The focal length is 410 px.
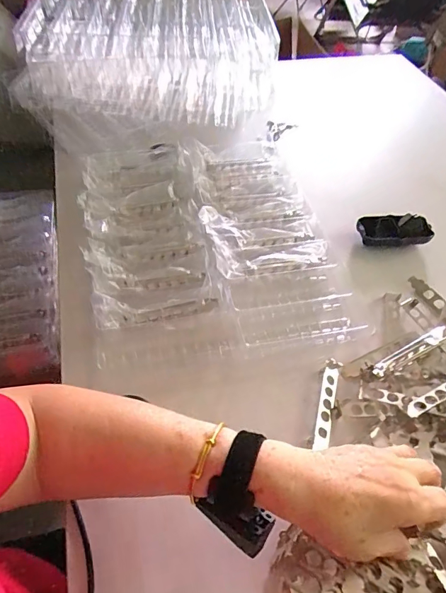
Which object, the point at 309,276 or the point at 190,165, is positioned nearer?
the point at 309,276

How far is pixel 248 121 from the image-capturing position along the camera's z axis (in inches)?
30.20

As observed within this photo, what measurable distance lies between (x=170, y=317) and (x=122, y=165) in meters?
0.322

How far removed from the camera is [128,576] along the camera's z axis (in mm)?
349

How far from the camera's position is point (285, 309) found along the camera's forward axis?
0.534 metres

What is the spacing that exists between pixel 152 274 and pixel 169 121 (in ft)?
1.239

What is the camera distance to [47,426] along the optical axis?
312 millimetres

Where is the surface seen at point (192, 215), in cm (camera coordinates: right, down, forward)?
(-4.5, -11.7, 59.4)

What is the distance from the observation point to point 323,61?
0.973 m

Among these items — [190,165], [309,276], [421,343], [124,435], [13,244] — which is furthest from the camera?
[13,244]

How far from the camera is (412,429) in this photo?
0.439 m

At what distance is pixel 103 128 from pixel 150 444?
0.693 m

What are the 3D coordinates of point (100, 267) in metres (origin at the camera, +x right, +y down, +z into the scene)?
(-0.156, -0.037, 0.525)

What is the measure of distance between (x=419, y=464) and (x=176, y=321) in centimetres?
30.0

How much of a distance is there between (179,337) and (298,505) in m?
0.265

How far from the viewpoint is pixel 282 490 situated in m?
0.293

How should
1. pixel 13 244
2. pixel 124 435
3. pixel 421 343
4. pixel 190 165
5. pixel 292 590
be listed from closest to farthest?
1. pixel 124 435
2. pixel 292 590
3. pixel 421 343
4. pixel 190 165
5. pixel 13 244

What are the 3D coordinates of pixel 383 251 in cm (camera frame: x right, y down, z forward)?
(24.8, -7.0, 62.8)

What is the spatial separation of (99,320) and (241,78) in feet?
1.839

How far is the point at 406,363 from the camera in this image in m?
0.489

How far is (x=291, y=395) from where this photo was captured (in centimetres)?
47.7

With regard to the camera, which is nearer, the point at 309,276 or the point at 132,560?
the point at 132,560
